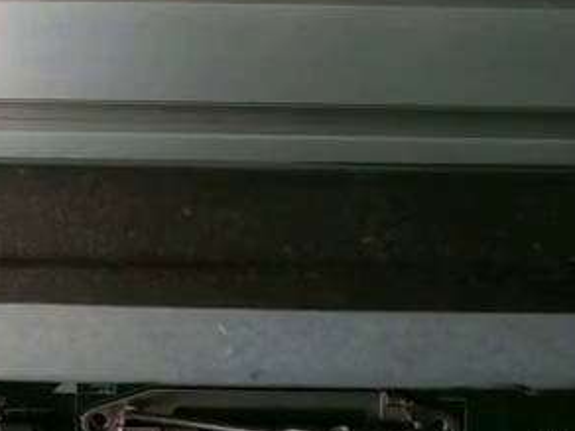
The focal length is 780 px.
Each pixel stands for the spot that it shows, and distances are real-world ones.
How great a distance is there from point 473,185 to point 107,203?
1.22 inches

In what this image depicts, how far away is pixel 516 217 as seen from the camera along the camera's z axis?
69mm

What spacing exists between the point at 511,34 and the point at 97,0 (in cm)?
11.9

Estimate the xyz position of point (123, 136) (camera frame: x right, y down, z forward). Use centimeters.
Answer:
(-4.8, -2.3, 22.5)

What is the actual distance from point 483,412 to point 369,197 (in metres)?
0.17

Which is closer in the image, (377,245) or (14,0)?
(377,245)

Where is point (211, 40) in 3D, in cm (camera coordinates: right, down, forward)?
(-2.2, -5.1, 22.2)

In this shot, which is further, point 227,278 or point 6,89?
point 6,89

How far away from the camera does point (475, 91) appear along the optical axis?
0.744 feet

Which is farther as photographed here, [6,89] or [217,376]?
[6,89]

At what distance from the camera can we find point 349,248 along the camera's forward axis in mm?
67

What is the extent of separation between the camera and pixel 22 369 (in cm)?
6.6

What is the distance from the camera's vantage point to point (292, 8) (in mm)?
223

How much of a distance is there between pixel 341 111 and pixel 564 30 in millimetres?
67

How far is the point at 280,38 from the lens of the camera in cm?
22.4

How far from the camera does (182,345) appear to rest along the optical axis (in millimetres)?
67

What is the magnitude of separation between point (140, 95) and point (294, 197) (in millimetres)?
165

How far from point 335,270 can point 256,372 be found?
1.1cm

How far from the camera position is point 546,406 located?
229mm

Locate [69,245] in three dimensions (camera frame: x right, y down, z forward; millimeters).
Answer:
(-18, 2, 65)

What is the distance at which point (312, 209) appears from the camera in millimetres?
67
